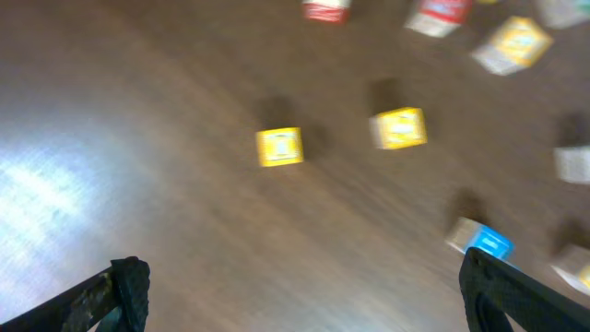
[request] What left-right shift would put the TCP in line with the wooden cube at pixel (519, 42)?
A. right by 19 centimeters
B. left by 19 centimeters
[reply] A
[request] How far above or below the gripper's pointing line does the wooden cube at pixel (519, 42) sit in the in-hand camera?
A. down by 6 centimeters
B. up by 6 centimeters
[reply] B
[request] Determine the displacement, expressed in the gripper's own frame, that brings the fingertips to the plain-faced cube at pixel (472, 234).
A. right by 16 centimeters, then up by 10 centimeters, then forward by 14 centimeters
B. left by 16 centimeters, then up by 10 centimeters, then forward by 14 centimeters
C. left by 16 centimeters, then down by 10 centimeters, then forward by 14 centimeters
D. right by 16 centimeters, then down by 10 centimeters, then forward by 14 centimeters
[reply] D
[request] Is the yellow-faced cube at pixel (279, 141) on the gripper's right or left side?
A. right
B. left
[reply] B
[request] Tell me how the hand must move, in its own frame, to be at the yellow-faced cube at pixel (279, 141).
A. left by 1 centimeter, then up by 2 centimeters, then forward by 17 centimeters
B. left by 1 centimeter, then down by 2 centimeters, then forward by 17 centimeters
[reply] B
